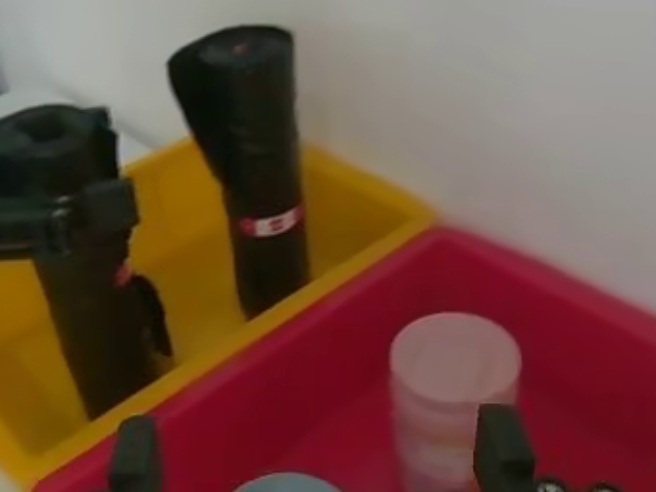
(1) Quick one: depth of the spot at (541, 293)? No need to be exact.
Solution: 14 in
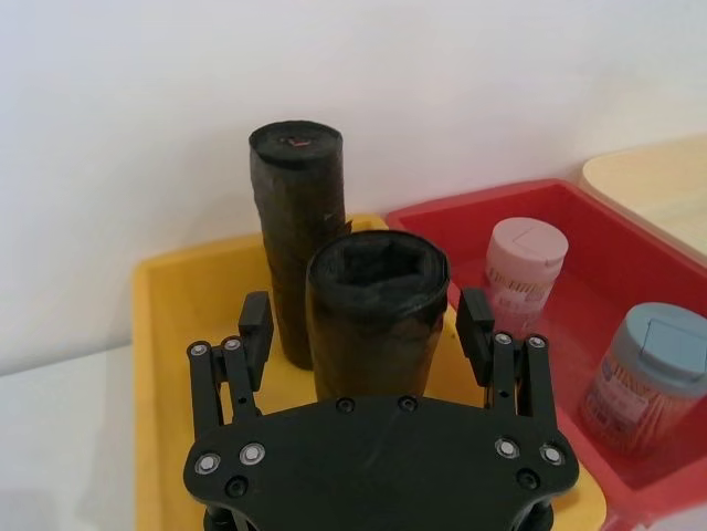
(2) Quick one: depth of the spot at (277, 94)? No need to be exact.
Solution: 11 in
